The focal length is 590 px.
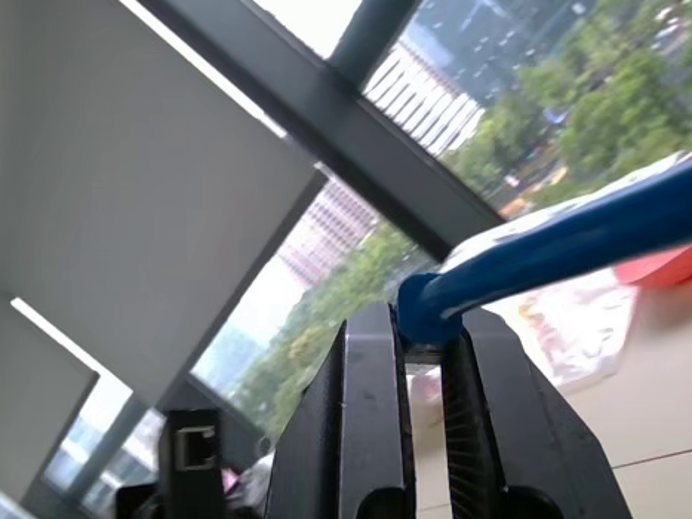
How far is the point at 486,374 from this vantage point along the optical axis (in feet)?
0.238

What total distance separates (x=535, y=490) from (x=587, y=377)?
433 mm

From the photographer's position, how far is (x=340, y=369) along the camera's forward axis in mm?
76

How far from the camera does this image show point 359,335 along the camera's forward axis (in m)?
0.082

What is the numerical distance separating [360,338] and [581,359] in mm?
432

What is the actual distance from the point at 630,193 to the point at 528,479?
0.031 m

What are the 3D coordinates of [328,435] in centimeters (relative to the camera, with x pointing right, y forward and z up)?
(-0.2, 6.7, -2.0)

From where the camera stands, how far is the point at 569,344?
1.588ft

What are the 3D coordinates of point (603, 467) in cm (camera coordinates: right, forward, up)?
(2.8, 6.2, -2.3)

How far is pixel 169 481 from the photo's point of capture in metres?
0.215

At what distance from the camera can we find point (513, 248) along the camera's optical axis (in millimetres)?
62

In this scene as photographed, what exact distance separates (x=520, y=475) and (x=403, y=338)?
1.05 inches

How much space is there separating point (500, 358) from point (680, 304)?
405 millimetres

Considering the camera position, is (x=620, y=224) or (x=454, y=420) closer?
(x=620, y=224)

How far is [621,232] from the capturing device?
0.177ft

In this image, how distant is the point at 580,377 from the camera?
0.456 metres

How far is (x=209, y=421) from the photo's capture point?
0.241 meters

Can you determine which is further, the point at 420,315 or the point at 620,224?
the point at 420,315

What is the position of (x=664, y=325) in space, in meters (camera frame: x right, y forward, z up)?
(0.231, 0.414, -0.048)

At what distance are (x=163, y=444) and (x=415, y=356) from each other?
17.3 cm
